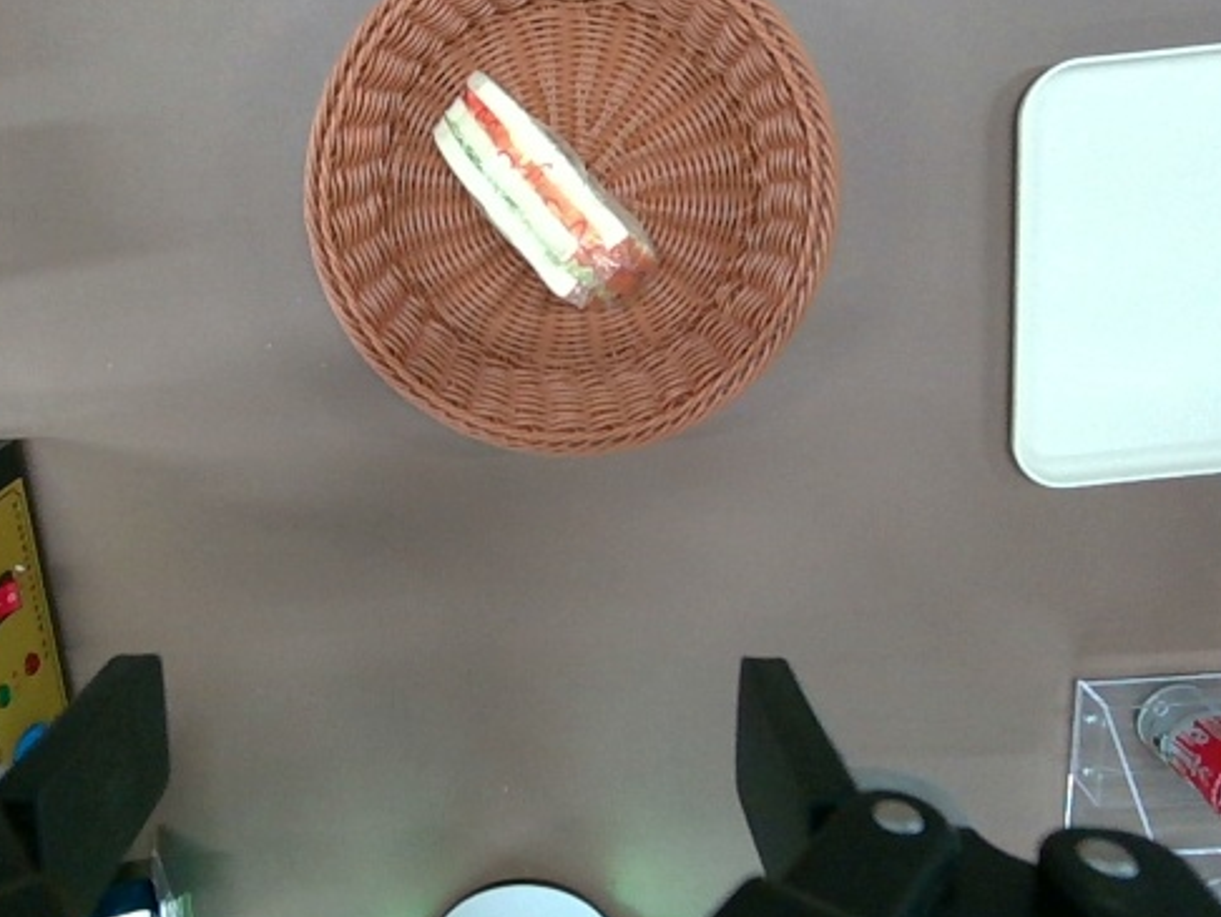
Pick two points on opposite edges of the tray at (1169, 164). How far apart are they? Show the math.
True size ≈ 26.5 cm
Edge pixels: (1170, 51), (1170, 476)
Size in pixels = 476 - 51 = 425 px
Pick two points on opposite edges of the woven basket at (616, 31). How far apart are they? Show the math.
True size ≈ 28.7 cm
Edge pixels: (338, 68), (808, 303)
Size in pixels = √((808 - 338)² + (303 - 68)²) = 525 px
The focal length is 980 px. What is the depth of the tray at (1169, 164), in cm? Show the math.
Distance from the camera = focal length · true size / size in pixels = 980 · 26.5 / 425 = 61.1 cm
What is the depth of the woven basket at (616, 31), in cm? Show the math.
Distance from the camera = focal length · true size / size in pixels = 980 · 28.7 / 525 = 53.6 cm
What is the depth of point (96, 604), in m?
0.660
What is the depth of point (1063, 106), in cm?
57.0
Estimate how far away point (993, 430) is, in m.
0.622
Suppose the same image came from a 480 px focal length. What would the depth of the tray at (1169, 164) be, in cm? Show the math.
Distance from the camera = focal length · true size / size in pixels = 480 · 26.5 / 425 = 29.9 cm
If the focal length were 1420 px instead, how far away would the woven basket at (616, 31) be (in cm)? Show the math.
Distance from the camera = focal length · true size / size in pixels = 1420 · 28.7 / 525 = 77.6 cm
